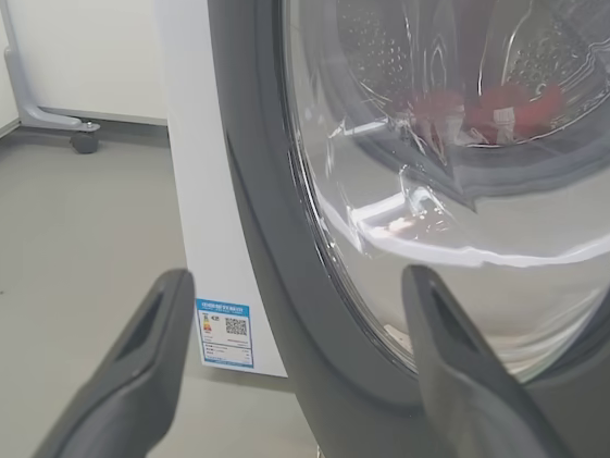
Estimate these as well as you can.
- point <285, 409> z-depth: 62.9 cm
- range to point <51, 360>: 68.7 cm
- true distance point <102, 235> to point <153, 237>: 9.1 cm
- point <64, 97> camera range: 112.6 cm
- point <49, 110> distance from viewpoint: 115.5 cm
